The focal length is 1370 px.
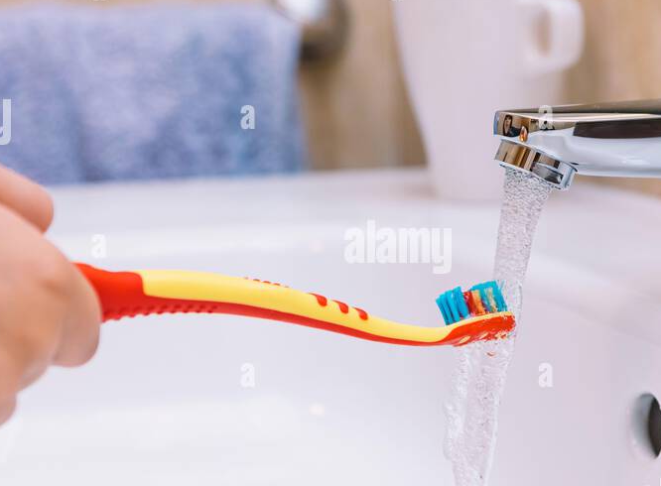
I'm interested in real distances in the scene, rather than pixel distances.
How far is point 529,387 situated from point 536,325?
3 centimetres

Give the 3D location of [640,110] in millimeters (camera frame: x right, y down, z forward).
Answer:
(120, -51, 528)

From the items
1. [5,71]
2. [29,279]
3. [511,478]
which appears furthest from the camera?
[5,71]

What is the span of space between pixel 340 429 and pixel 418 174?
0.38 m

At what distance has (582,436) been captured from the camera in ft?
1.98

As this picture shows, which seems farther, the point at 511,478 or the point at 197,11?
the point at 197,11

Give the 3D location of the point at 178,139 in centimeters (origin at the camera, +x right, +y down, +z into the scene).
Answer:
(-12, -8, 109)

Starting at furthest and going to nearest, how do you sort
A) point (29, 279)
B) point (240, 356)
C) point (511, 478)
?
point (240, 356) → point (511, 478) → point (29, 279)

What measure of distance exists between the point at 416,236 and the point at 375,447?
0.14 m

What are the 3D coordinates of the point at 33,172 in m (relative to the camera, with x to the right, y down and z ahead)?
(-0.23, -0.05, 1.06)

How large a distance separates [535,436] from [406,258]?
18cm

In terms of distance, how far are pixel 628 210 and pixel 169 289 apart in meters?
0.50

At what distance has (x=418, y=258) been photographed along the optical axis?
77cm

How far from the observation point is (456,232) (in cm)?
79

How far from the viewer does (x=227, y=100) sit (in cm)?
110

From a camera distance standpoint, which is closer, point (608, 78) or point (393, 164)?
point (608, 78)

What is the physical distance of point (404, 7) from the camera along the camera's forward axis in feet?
2.96

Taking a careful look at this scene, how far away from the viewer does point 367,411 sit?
0.76 metres

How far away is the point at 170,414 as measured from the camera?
2.58 ft

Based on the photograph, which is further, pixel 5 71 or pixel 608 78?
pixel 5 71

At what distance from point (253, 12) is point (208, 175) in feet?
0.44

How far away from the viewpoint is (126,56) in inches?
42.2

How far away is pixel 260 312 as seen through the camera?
0.41 metres
